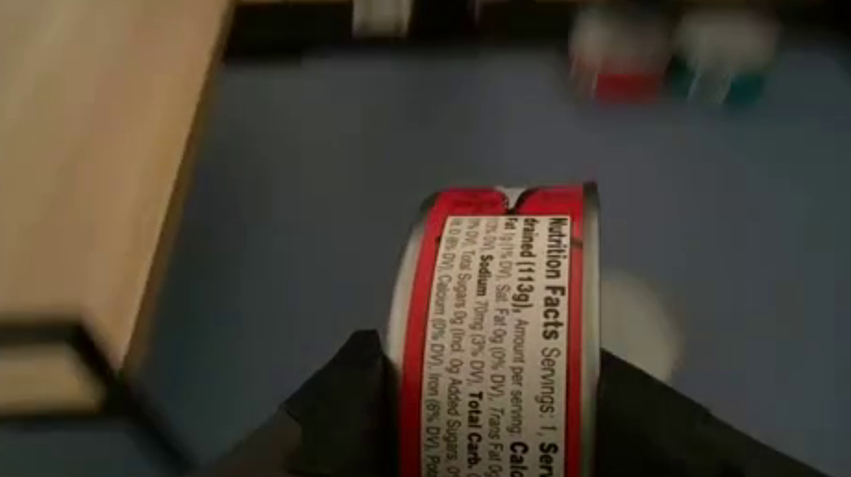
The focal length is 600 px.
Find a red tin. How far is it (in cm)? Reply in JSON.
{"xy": [498, 387], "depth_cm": 8.7}
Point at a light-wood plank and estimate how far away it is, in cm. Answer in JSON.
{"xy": [13, 146], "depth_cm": 24.4}
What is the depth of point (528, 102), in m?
0.507
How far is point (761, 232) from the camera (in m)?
0.418
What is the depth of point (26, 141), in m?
0.246
